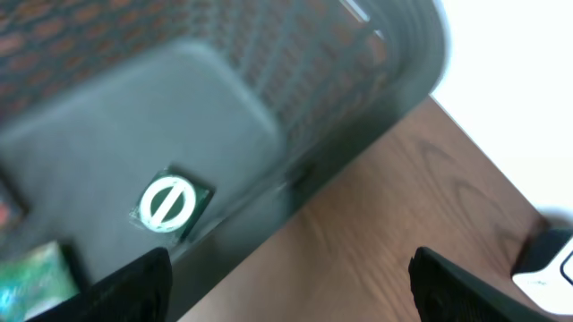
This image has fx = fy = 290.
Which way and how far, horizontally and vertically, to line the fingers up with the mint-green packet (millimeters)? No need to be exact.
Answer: 229 mm left and 141 mm down
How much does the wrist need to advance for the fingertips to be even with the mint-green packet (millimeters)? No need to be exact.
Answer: 116 mm
